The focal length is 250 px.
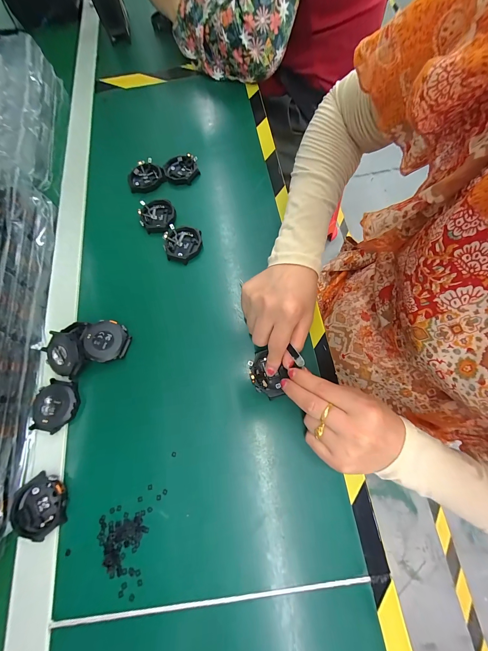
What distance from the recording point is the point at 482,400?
0.633 feet

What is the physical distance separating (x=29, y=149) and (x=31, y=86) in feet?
0.39

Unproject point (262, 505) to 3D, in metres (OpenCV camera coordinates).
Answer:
(0.017, 0.173, 0.236)

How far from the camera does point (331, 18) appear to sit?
448 millimetres

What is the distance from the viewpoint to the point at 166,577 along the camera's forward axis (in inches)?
8.80

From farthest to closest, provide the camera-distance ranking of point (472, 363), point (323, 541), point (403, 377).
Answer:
point (403, 377) > point (323, 541) > point (472, 363)

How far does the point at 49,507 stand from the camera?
0.25m

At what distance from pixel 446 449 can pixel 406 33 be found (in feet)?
1.08

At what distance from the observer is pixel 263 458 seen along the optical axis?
249 mm

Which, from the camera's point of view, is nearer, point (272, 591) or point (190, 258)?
point (272, 591)

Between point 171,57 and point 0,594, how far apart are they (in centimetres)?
82.9

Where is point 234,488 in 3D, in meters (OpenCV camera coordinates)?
(-0.009, 0.160, 0.243)

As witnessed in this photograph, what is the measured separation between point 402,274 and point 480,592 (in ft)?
4.06

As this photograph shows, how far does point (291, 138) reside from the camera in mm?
612

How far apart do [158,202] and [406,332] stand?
35.8 centimetres

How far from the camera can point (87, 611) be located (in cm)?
22.0

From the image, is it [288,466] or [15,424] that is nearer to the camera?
[288,466]

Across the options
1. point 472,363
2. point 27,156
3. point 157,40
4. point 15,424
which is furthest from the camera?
point 157,40

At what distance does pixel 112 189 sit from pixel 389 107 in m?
0.49

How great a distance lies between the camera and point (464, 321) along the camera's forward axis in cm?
20.1

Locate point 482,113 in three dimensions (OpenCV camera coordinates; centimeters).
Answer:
(16.2, -14.4, 16.8)

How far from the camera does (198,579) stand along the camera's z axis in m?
0.22
